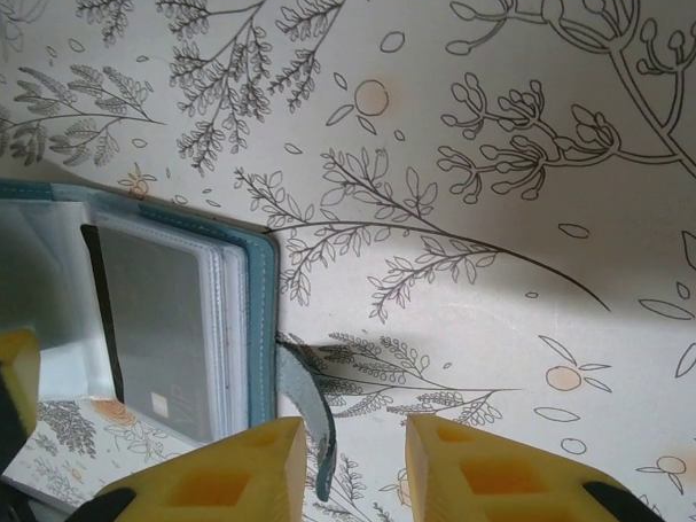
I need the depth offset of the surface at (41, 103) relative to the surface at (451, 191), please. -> 5.3 cm
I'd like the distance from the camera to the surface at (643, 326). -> 10.6 cm
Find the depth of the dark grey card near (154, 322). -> 16.9 cm
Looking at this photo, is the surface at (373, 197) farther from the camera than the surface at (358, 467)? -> nope
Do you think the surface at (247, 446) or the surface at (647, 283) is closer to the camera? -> the surface at (247, 446)
